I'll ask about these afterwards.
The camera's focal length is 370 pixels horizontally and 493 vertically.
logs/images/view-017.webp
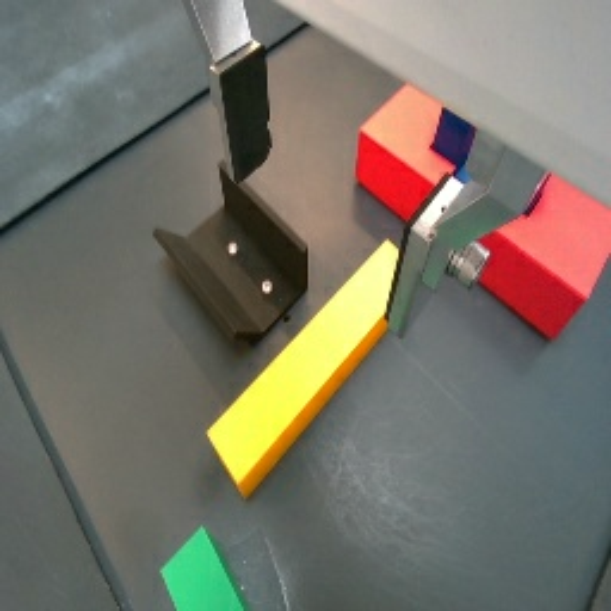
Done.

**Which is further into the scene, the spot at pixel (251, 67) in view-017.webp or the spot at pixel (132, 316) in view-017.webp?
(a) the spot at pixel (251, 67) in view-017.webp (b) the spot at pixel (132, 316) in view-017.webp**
b

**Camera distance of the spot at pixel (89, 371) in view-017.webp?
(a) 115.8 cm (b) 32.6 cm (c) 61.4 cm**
b

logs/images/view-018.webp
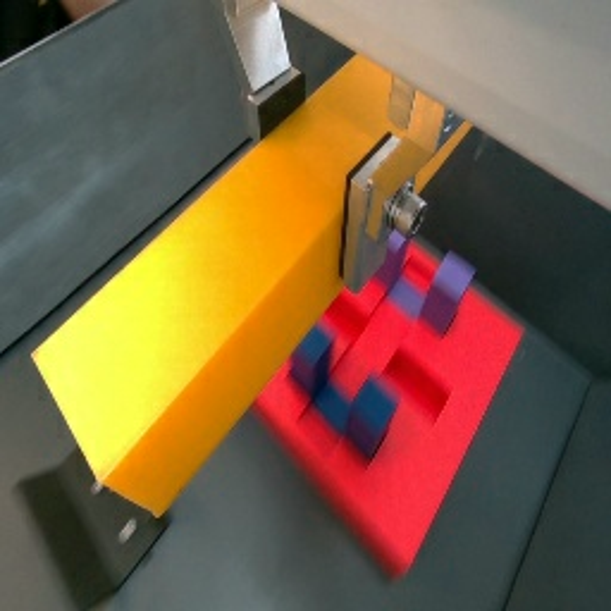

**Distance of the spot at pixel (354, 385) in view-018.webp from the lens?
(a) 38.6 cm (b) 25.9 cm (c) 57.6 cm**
a

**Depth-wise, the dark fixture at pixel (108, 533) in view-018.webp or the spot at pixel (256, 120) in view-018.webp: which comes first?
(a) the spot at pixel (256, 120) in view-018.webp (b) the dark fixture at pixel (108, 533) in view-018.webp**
a

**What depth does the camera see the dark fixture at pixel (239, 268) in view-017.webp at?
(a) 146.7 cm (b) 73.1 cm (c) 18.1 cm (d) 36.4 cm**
d

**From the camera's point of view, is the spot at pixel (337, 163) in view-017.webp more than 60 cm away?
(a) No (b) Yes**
a

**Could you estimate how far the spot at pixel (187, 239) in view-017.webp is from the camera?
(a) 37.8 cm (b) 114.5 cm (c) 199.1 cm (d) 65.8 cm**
a

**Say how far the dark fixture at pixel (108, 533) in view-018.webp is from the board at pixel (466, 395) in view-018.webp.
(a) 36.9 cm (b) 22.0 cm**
a

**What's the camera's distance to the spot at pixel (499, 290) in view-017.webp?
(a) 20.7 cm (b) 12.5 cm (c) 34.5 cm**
c

